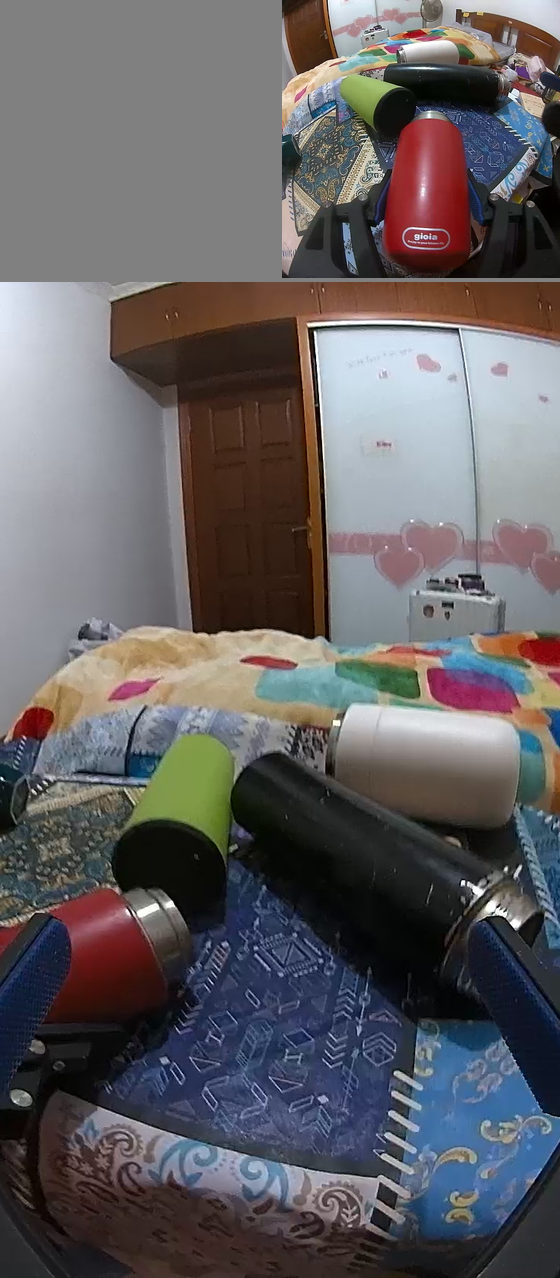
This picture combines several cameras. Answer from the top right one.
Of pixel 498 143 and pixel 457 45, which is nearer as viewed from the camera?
pixel 498 143

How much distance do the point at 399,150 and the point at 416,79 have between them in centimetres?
12.8

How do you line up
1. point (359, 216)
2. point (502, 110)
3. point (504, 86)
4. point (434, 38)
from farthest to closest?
point (434, 38) > point (502, 110) > point (504, 86) > point (359, 216)

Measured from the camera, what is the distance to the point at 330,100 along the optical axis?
361mm

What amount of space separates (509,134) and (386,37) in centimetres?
173.7

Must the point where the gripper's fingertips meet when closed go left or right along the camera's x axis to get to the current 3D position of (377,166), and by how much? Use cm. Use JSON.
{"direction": "left", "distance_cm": 6.0}

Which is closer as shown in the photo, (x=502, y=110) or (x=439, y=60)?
(x=502, y=110)

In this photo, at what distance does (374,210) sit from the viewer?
6.7cm

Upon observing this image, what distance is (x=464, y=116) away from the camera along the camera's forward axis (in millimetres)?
187

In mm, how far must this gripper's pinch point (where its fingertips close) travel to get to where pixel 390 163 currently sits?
48

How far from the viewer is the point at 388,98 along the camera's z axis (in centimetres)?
13.0

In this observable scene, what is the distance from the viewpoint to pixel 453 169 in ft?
0.267

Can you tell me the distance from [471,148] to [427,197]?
0.101m

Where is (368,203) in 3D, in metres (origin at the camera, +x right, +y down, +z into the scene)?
(-0.033, 0.039, 0.069)

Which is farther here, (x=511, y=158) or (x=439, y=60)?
(x=439, y=60)

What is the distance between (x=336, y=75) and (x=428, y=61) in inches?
14.77

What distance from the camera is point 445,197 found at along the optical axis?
0.225 feet

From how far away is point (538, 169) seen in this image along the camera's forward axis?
18.4 centimetres

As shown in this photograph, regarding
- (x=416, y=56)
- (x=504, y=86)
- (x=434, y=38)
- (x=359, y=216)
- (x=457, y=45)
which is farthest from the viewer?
(x=434, y=38)

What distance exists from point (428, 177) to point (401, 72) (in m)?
0.171

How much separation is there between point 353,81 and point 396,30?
6.618ft

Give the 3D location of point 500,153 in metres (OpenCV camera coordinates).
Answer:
(0.096, 0.019, 0.139)

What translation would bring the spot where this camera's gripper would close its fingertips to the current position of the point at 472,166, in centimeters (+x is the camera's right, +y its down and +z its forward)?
(4.7, -0.3, 0.3)

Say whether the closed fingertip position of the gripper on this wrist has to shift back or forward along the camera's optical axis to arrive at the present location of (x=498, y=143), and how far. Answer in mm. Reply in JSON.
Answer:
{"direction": "forward", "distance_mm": 19}

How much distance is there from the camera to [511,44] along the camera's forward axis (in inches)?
30.28

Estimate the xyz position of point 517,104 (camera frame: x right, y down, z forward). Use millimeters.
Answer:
(192, -71, 203)

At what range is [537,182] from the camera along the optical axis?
0.203 metres
